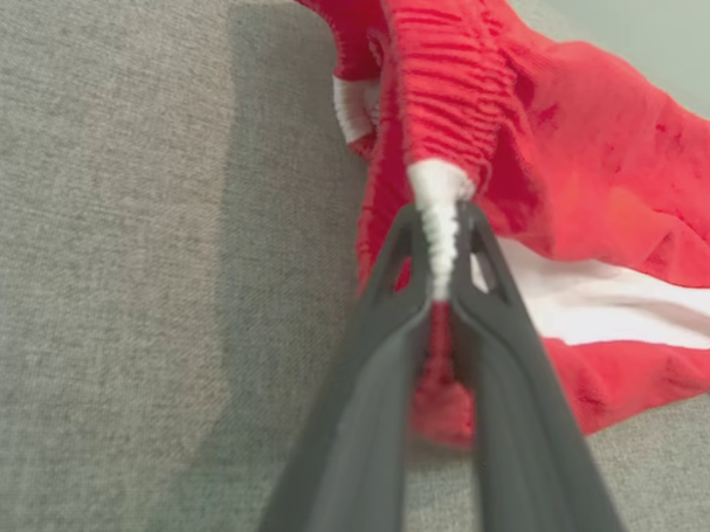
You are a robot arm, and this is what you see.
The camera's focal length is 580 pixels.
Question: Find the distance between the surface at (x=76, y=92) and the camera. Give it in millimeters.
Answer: 140mm

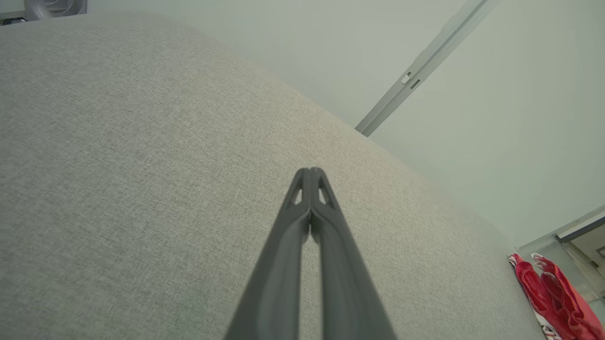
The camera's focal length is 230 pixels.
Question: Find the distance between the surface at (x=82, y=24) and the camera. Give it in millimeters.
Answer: 268mm

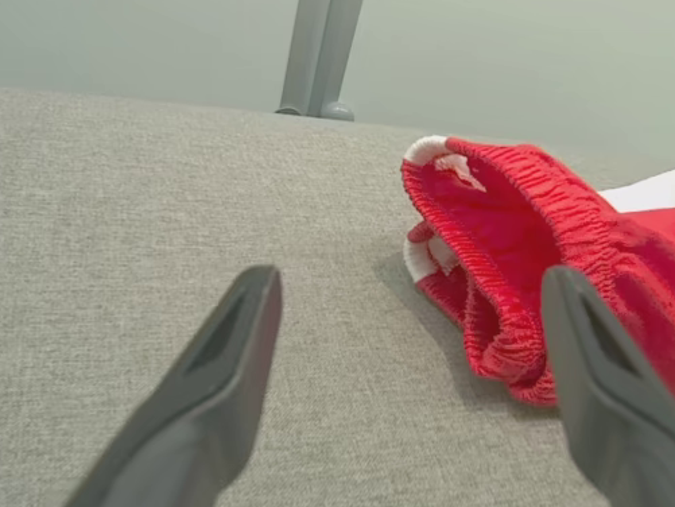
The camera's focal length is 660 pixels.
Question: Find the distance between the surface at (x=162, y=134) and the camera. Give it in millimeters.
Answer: 345mm

